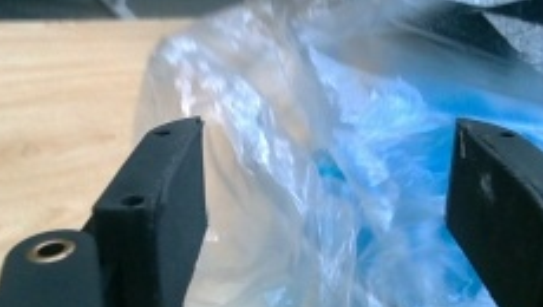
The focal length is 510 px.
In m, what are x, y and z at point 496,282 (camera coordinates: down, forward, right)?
(0.021, 0.084, 0.037)

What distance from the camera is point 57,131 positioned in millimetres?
360

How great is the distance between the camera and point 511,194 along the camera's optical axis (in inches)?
3.17

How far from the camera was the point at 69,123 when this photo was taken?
370 millimetres

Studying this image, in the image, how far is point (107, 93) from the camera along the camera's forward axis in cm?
41.4

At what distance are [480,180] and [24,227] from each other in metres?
0.267

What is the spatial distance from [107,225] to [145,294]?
0.011 metres

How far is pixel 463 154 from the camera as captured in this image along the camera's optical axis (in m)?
0.098

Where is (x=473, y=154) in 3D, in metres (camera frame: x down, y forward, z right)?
(0.000, 0.094, 0.037)

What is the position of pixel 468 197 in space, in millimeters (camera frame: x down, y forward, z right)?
(8, 95, 37)

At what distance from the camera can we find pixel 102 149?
1.181ft

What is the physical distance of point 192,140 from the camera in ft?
0.317

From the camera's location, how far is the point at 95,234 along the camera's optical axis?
7.2 cm

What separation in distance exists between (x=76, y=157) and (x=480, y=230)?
0.307 m

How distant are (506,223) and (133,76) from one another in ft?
1.332

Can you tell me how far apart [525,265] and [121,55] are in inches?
17.38

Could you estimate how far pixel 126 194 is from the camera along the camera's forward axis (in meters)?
0.075

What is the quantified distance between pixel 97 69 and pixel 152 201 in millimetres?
397
